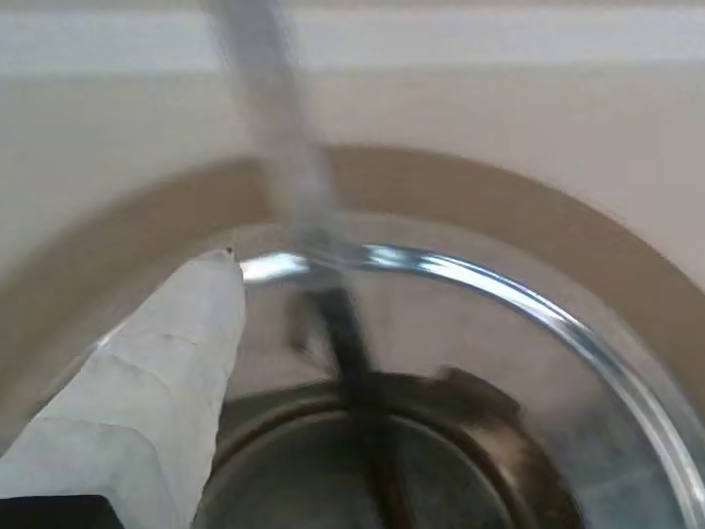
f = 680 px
thin handle visible? Yes or no? yes
How far off is the spot at 559,169 from whoever took this picture? 25.6 centimetres
What's the straight distance from the spot at 407,340 over to the spot at 383,13? 12.0 centimetres
